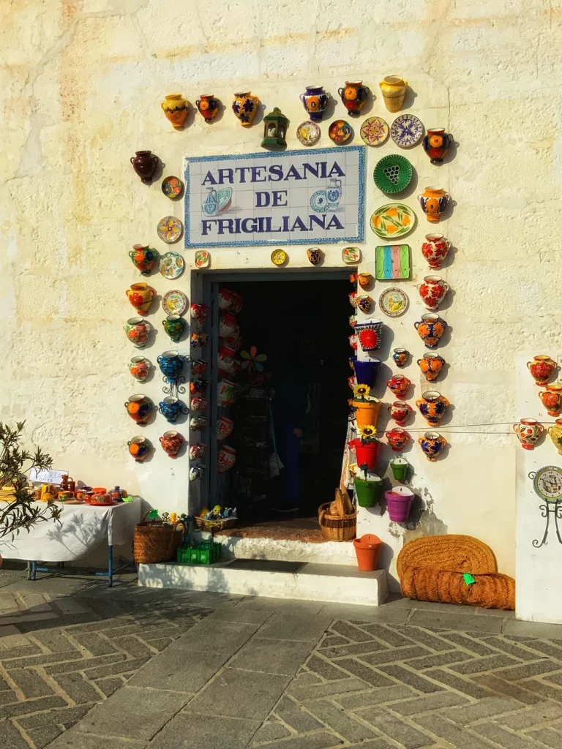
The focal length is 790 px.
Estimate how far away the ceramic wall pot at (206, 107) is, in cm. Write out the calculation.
Endpoints: (208, 95), (208, 123)
Actual span ≈ 23.7 cm
Apparent span = 123 - 95 = 28 px
Distance = focal length × actual span / apparent span = 790 × 23.7 / 28 = 668.7 cm
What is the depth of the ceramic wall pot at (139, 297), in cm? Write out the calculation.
Endpoints: (141, 282), (141, 316)
Actual span ≈ 29.1 cm
Apparent span = 316 - 282 = 34 px
Distance = focal length × actual span / apparent span = 790 × 29.1 / 34 = 676.1 cm
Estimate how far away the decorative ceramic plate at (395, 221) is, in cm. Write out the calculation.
Endpoints: (369, 221), (416, 221)
Actual span ≈ 37.3 cm
Apparent span = 416 - 369 = 47 px
Distance = focal length × actual span / apparent span = 790 × 37.3 / 47 = 627.0 cm
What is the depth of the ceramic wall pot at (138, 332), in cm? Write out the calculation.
Endpoints: (138, 316), (138, 348)
Actual span ≈ 27.1 cm
Apparent span = 348 - 316 = 32 px
Distance = focal length × actual span / apparent span = 790 × 27.1 / 32 = 669.0 cm
